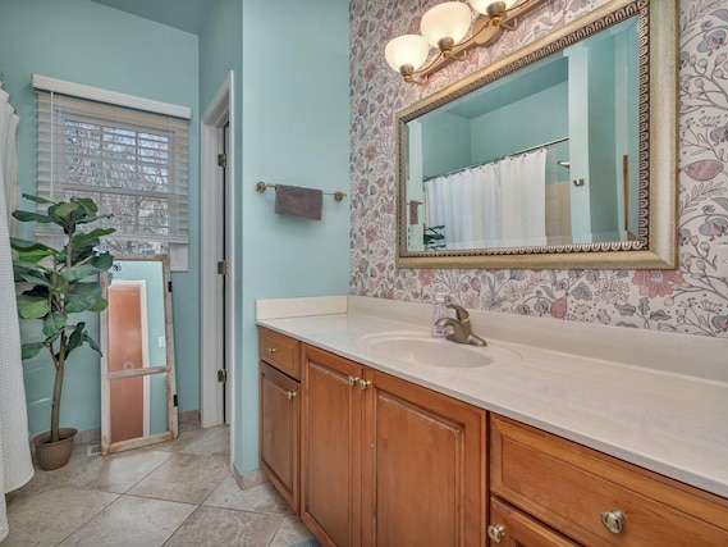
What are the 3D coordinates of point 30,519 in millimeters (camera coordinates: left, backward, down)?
(1463, -1468, 1075)

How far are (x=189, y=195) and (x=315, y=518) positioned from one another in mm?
2127

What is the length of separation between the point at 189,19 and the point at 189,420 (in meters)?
2.75

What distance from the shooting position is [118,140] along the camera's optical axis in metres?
2.21

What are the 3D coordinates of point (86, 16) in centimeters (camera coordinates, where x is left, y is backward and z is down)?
(175, -213, -162)

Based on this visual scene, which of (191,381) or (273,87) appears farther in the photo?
(191,381)

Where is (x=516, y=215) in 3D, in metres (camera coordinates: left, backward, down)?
(-0.55, -1.32, -0.21)

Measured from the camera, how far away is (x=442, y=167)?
5.25 feet

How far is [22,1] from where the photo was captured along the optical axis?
6.36 feet

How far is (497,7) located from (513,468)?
1390mm

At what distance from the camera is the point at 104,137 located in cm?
216

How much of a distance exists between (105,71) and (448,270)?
2485 mm

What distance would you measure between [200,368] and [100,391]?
59 centimetres

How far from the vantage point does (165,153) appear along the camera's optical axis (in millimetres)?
2360

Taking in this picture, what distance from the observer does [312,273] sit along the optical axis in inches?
77.2

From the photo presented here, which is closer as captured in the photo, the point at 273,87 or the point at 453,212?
the point at 453,212

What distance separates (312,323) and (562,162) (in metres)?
1.19

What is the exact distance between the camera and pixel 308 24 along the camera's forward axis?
77.4 inches

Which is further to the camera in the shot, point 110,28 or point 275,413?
point 110,28

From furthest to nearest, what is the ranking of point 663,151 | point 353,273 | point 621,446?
point 353,273 > point 663,151 > point 621,446

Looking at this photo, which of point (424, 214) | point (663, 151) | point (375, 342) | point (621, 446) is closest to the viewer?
point (621, 446)

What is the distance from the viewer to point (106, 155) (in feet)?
7.11

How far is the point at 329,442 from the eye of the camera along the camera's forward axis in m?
1.23
